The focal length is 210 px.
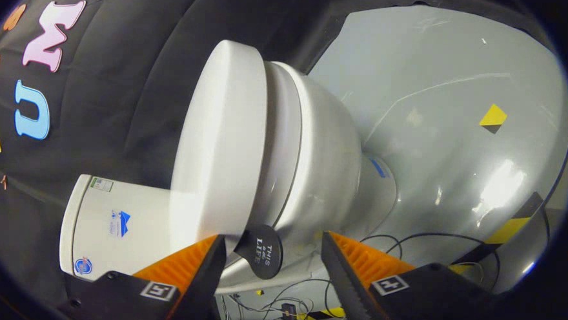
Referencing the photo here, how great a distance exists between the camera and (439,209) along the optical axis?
340 millimetres

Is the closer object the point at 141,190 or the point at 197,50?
the point at 141,190

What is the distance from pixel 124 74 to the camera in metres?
0.55

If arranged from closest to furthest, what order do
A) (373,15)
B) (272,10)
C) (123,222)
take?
(123,222)
(373,15)
(272,10)

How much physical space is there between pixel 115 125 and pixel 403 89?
3.420 feet

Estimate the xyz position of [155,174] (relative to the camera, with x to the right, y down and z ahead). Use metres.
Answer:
(-0.649, 0.090, 0.930)

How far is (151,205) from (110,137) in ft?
1.86

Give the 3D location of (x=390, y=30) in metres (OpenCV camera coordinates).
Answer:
(0.347, -0.463, 0.487)

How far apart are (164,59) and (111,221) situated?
0.62 meters

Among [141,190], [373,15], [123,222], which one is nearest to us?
[123,222]

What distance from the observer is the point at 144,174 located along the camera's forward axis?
906mm

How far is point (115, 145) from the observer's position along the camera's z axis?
72.7 centimetres

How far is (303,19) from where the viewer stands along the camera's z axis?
25.93 inches

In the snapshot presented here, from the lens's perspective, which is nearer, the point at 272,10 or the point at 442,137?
the point at 442,137

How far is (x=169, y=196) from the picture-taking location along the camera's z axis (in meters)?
0.47

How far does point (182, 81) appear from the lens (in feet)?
2.21

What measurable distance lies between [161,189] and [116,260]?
0.815ft

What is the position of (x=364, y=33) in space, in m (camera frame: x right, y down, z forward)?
(0.288, -0.498, 0.571)

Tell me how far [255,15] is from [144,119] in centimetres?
63.8

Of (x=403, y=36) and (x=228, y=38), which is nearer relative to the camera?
(x=403, y=36)

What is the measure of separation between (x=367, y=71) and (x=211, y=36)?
21.62 inches

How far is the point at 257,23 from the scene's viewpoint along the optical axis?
0.62m

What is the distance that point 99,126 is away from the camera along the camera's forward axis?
634 millimetres
